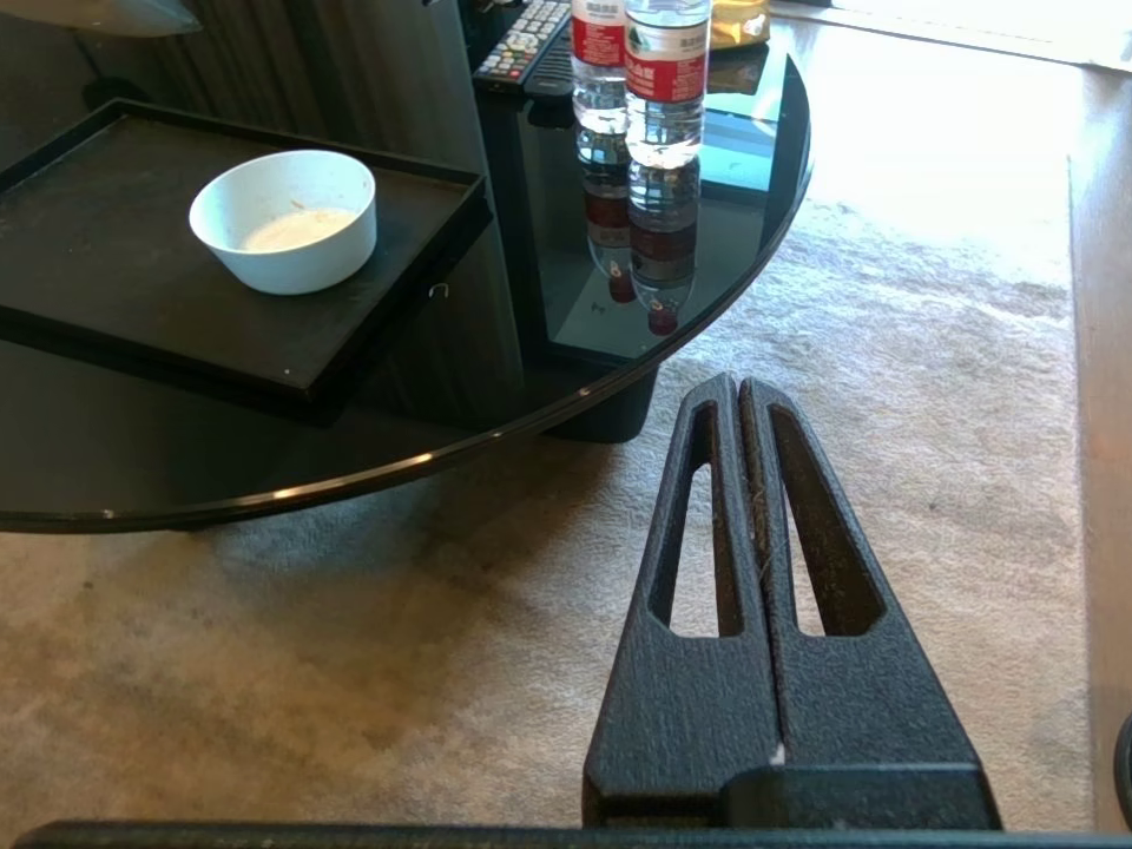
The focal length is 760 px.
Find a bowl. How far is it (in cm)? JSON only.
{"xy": [284, 210], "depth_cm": 56.7}
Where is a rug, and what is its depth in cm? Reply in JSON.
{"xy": [331, 662], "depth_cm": 80.1}
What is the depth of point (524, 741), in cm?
75.5
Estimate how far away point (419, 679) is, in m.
0.792
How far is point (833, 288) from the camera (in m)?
1.212
